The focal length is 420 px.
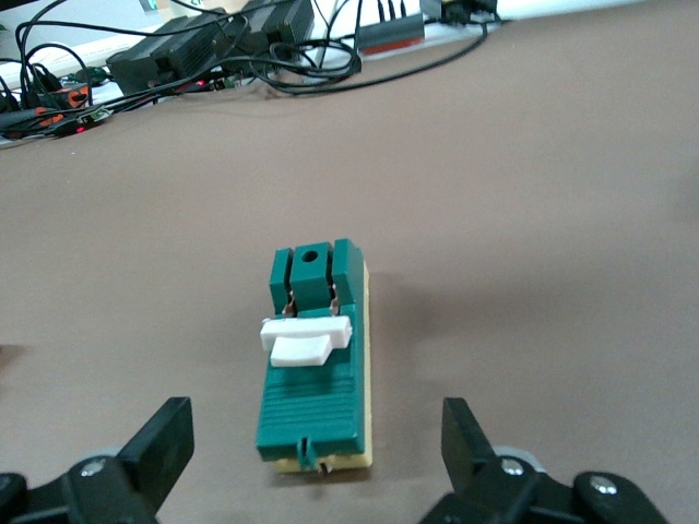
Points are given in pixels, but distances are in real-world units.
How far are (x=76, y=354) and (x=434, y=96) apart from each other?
387 mm

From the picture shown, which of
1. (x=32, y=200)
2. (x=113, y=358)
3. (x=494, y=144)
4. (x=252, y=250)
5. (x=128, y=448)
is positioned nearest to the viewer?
(x=128, y=448)

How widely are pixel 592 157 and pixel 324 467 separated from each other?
0.277 m

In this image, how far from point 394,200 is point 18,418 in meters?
0.277

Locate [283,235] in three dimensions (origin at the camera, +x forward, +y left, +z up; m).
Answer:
(0.319, 0.052, 0.024)

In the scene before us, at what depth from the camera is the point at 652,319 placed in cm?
20.3

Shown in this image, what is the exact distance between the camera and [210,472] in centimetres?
19.7

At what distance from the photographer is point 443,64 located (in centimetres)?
48.9

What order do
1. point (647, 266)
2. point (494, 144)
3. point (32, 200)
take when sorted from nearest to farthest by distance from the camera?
point (647, 266) → point (494, 144) → point (32, 200)

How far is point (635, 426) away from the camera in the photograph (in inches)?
6.70

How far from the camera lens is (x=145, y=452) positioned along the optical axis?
0.115m

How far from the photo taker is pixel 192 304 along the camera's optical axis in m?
0.286

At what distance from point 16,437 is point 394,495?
0.216 metres

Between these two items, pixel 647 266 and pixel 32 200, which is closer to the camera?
pixel 647 266

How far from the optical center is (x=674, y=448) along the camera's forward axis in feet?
0.531

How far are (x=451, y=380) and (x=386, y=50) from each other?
0.513 meters

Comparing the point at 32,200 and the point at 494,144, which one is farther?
the point at 32,200

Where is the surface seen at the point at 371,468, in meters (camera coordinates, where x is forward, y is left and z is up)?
(0.181, -0.008, -0.087)

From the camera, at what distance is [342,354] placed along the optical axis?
0.189m

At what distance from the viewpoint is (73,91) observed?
709mm

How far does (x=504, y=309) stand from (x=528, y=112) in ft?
0.739

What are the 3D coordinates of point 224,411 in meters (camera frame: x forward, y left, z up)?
(0.219, 0.067, -0.075)

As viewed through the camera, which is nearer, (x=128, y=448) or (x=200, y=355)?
(x=128, y=448)
